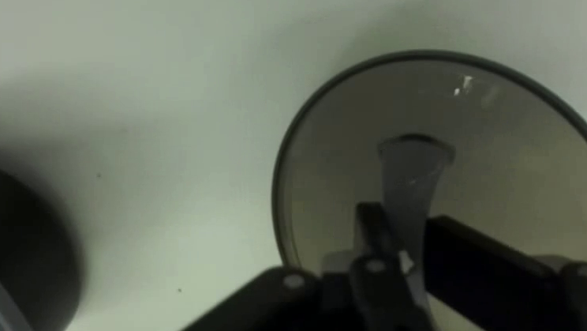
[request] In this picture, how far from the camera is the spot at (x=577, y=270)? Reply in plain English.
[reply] The camera sees the spot at (x=577, y=270) at a depth of 12.1 cm.
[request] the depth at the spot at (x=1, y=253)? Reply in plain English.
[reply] Measured from the camera, the spot at (x=1, y=253) is 22.3 cm away.
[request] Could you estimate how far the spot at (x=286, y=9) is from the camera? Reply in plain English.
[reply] The distance between the lens and the spot at (x=286, y=9) is 21.4 cm.
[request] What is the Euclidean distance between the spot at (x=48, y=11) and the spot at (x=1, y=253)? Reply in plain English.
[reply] distance from the spot at (x=48, y=11) to the spot at (x=1, y=253) is roughly 9.7 cm
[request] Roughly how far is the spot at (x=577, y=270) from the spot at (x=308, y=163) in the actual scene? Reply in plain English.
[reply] The actual distance between the spot at (x=577, y=270) and the spot at (x=308, y=163) is close to 9.0 cm.
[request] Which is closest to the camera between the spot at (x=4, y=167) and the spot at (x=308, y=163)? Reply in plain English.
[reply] Looking at the spot at (x=4, y=167) and the spot at (x=308, y=163), the camera sits closer to the spot at (x=308, y=163).
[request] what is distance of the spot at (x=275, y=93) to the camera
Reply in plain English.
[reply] The camera sees the spot at (x=275, y=93) at a depth of 22.8 cm.
